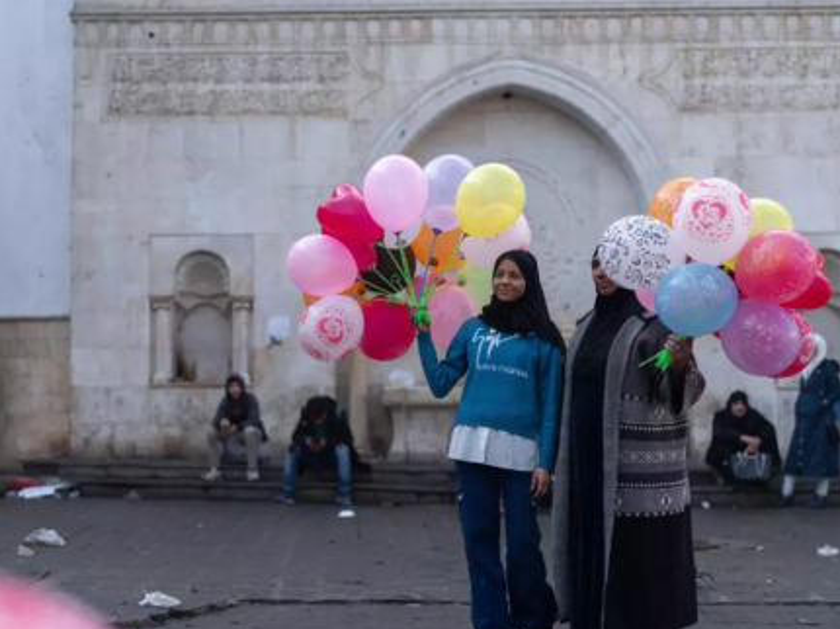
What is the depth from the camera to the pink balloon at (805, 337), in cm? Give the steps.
Opposite edges: (796, 310), (779, 378)
Real size across the line of sight ~ 30.1 cm
Size in the image = sqrt((796 - 779)**2 + (378 - 310)**2) = 70 px
Focal length ~ 1300 px
Distance from the camera = focal length * real size / size in the image = 1300 * 30.1 / 70 = 559.0 cm
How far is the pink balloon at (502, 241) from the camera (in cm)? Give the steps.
Opposite edges: (464, 258), (530, 230)
Real size across the line of sight ~ 36.7 cm
Size in the image = sqrt((530 - 464)**2 + (258 - 230)**2) = 72 px
Distance from the camera = focal length * real size / size in the image = 1300 * 36.7 / 72 = 662.6 cm
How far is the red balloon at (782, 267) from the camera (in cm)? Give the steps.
Opposite edges: (735, 271), (818, 270)
Real size across the line of sight ~ 33.5 cm
Size in the image = sqrt((818 - 735)**2 + (271 - 270)**2) = 83 px
Distance from the camera = focal length * real size / size in the image = 1300 * 33.5 / 83 = 524.7 cm
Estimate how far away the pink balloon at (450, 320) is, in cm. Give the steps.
Opposite edges: (472, 296), (432, 341)
Real size across the line of sight ~ 29.6 cm
Size in the image = sqrt((472 - 432)**2 + (341 - 296)**2) = 60 px
Distance from the camera = focal length * real size / size in the image = 1300 * 29.6 / 60 = 641.3 cm
